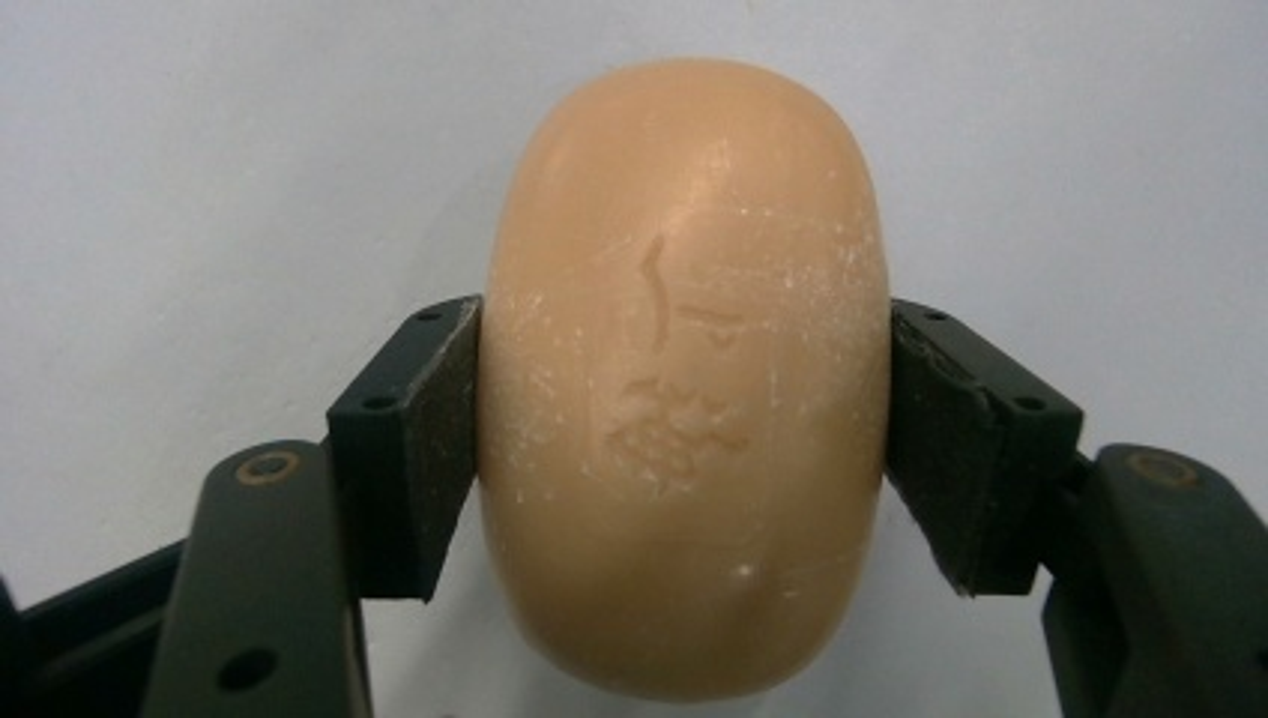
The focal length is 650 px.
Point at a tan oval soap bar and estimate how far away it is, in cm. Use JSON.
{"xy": [683, 333], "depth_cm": 7.8}
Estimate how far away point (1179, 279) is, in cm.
12.3
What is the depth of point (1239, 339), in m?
0.122
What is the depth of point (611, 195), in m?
0.084
